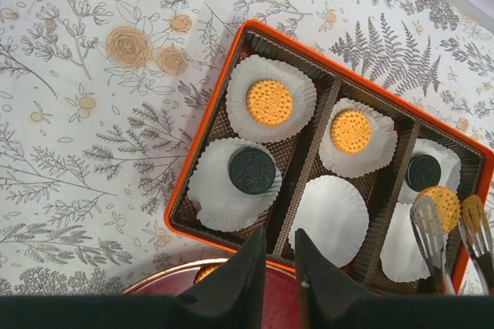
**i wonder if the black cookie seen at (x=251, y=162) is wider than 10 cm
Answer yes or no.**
No

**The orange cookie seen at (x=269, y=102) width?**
roughly 4.6 cm

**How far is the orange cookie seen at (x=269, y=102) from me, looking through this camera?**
I'd estimate 34.3 cm.

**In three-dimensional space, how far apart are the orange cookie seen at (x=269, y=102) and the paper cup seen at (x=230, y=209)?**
~11.5 cm

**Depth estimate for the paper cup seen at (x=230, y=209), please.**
33.2 cm from the camera.

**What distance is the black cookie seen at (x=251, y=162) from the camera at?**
About 33.3 cm from the camera.

